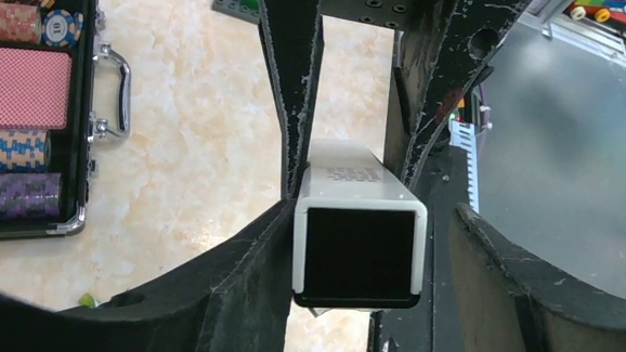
### If I'm looking through this camera, how far away is the black case located at (x=87, y=129)? Answer in inches.
17.2 inches or so.

### Exercise: find the lateral displacement from the fingertips to the black case located at (x=87, y=129). Answer in inches.
Something like 10.5 inches to the left.

